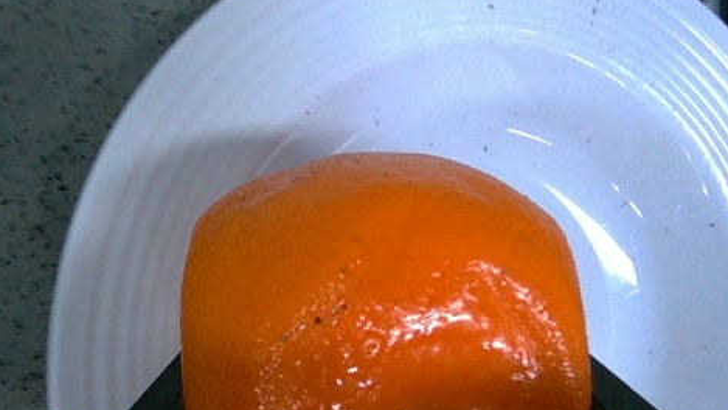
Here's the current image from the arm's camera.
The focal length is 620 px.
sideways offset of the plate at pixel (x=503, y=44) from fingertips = right: 40 mm
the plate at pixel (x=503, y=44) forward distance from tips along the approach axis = 92 mm
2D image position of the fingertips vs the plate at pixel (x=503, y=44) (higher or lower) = lower
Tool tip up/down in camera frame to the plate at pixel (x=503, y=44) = up
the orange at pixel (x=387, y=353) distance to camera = 72 mm
